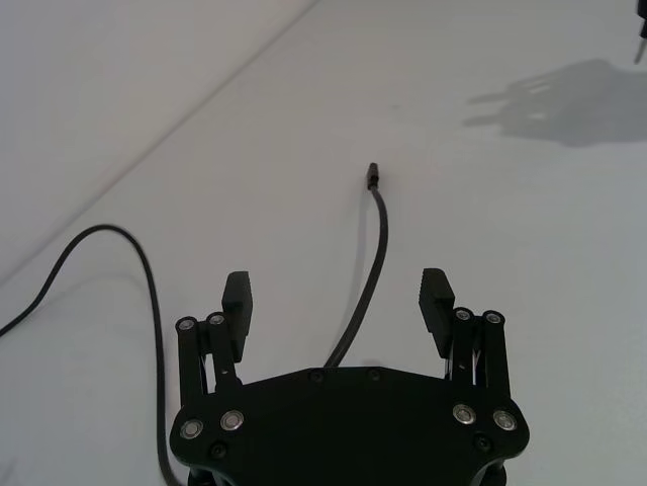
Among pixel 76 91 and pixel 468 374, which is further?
pixel 76 91

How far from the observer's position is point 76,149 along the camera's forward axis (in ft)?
1.46

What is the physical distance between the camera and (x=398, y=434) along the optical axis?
0.10 meters

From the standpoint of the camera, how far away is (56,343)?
1.098 ft

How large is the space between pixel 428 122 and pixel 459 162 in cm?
6.8

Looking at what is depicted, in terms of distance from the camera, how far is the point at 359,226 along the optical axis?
305 millimetres

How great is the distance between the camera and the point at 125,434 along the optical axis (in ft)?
0.82

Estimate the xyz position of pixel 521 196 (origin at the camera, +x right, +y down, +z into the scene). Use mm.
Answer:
(144, -35, 288)

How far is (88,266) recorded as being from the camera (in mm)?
400

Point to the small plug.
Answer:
[371,176]

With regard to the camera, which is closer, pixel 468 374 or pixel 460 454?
pixel 460 454

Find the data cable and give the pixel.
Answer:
(384, 233)

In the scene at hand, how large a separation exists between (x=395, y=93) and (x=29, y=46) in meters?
0.37

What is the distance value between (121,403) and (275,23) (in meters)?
0.60

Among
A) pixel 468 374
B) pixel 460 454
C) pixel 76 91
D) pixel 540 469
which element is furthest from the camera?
pixel 76 91

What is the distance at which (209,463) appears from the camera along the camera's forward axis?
9.3 centimetres

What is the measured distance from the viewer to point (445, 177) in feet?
1.04

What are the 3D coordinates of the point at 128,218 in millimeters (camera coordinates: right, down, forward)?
(-205, -28, 419)

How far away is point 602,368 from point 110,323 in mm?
345
